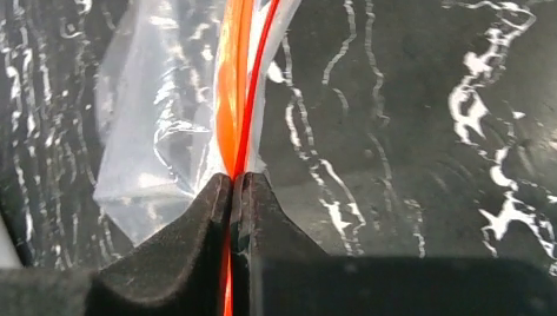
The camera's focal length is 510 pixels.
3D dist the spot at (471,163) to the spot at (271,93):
130 millimeters.
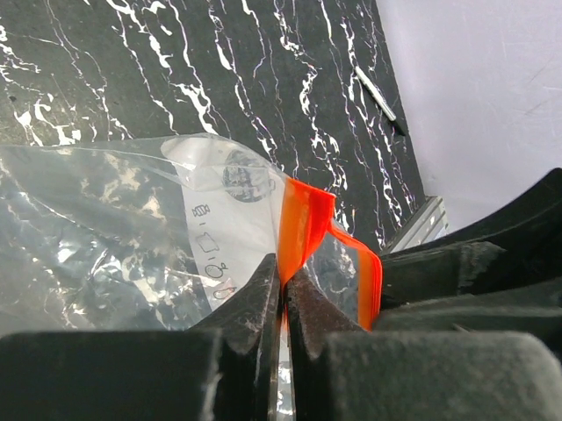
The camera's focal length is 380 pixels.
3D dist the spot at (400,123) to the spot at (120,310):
534 millimeters.
